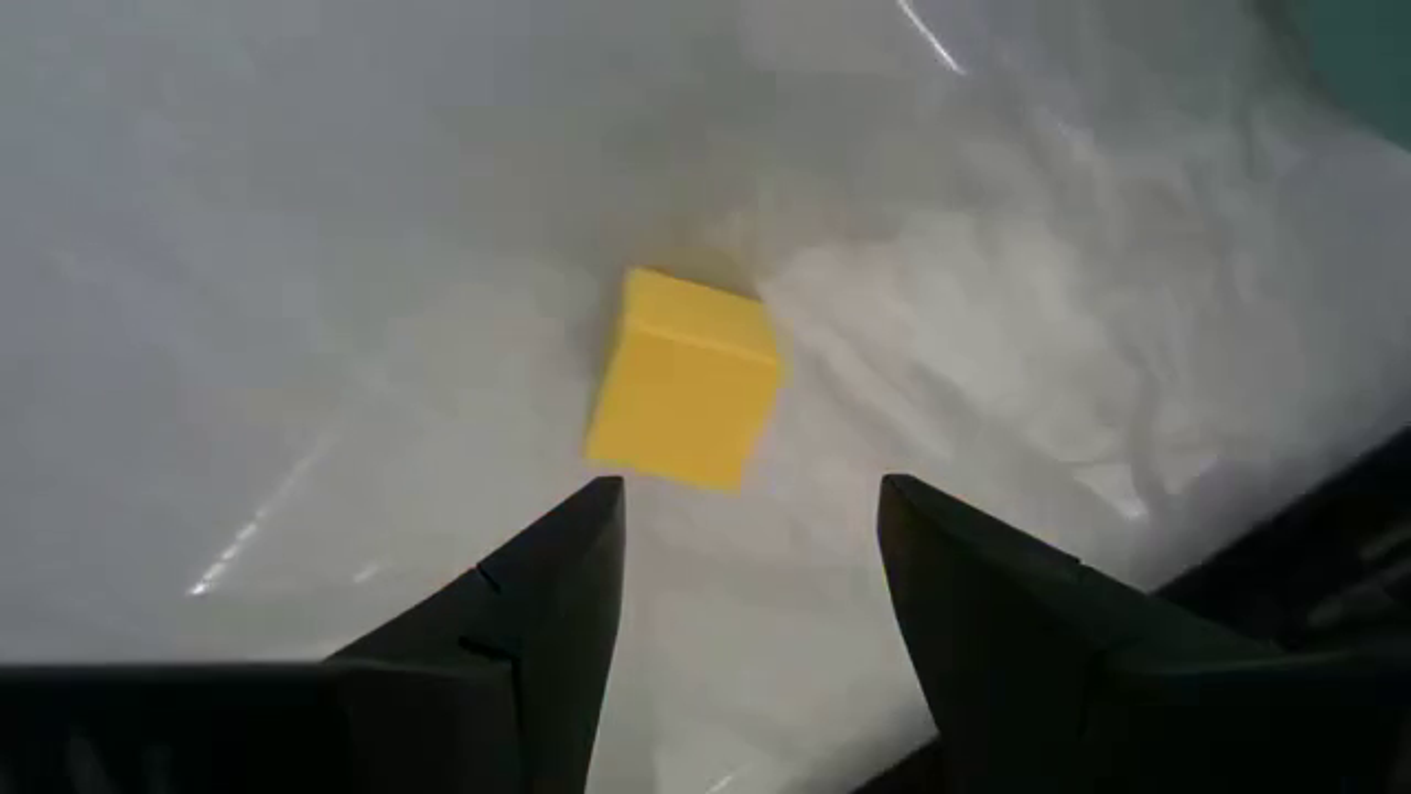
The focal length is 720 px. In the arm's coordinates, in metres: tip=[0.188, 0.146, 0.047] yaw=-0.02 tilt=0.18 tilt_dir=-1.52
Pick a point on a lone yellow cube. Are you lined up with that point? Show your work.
Lone yellow cube: at (686, 378)
Going straight down, the gripper lands at: (759, 443)
Error right in the image ≈ -0.012 m
Error up in the image ≈ 0.013 m
Image right, in the arm's axes = (cos(yaw), sin(yaw)) = (cos(-0.02), sin(-0.02)) = (1.000, -0.020)
Image up, in the arm's axes = (-sin(yaw), cos(yaw)) = (0.020, 1.000)
Move = error right × image right + error up × image up = -0.012 × (1.000, -0.020) + 0.013 × (0.020, 1.000) = (-0.012, 0.013) m
Goal = tip + move = (0.188, 0.146) + (-0.012, 0.013) = (0.176, 0.159) m
Length of the move = √((-0.012)² + 0.013²) = 0.018 m
Lined up (within 0.02 m)? 0.018 < 0.02, so yes
